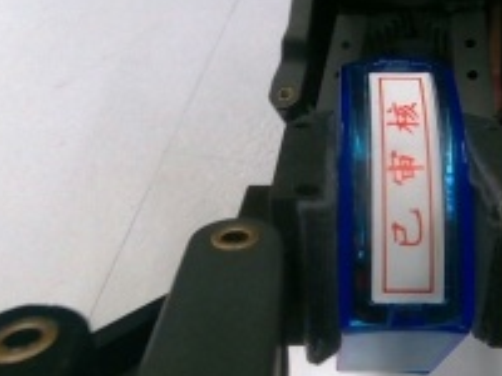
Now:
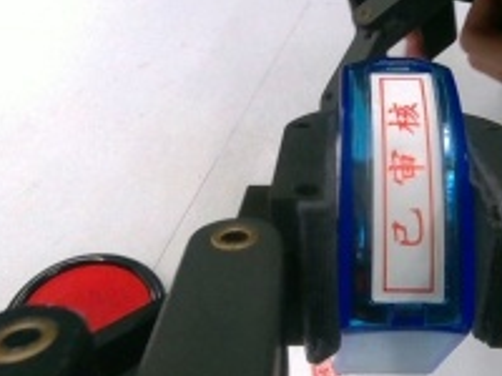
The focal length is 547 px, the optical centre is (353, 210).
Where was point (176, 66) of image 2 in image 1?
[98, 82]
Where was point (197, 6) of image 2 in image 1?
[116, 11]
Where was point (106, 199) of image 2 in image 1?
[30, 244]
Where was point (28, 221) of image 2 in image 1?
out of view
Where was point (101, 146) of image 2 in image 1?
[20, 183]
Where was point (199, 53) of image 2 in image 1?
[123, 65]
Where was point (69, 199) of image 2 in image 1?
out of view
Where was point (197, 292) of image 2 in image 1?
on the gripper
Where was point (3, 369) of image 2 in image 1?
on the gripper
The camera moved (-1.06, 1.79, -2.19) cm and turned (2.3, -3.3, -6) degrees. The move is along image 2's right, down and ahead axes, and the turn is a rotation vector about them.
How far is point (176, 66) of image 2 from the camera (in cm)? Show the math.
In image 1: (98, 82)
Lens distortion: small
Without the rotation = (98, 82) rotated by (-2.3, 3.3, 6) degrees = (150, 84)
Disparity in x = 150 - 176 = -26 px
Pixels from centre = 150 - 353 = -203 px
Depth = (focal length × move right - pixels from centre × move ahead) / disparity = (547 × (-1.06) - (-203) × (-2.19)) / (-26) = (-579.82 - 444.57) / (-26) = -1024.39 / (-26) = 39.4 cm
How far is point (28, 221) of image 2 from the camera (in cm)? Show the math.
In image 1: out of view, so can't triangulate
Estimated depth ≈ 28.4 cm
